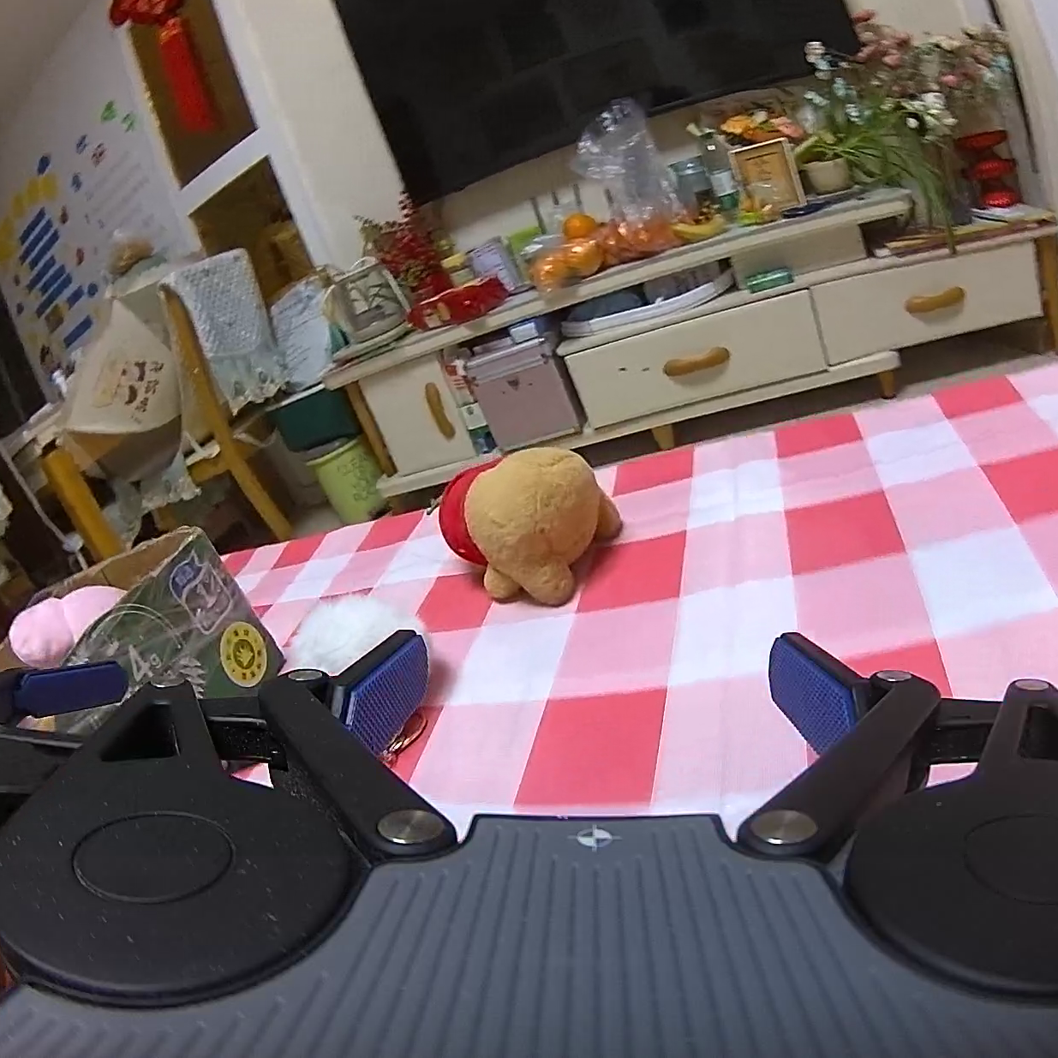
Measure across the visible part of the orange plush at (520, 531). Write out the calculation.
True size ~ 8.0 cm
Opposite edges: (481, 565), (591, 470)
Apparent size = sqrt((591 - 481)**2 + (565 - 470)**2) = 145 px
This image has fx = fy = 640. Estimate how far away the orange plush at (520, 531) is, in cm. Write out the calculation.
Depth = focal length * true size / apparent size = 640 * 8.0 / 145 = 35.3 cm
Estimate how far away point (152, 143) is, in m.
1.394
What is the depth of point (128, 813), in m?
0.048
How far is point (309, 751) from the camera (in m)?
0.070
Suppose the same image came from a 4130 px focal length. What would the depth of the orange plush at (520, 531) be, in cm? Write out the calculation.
Depth = focal length * true size / apparent size = 4130 * 8.0 / 145 = 227.9 cm
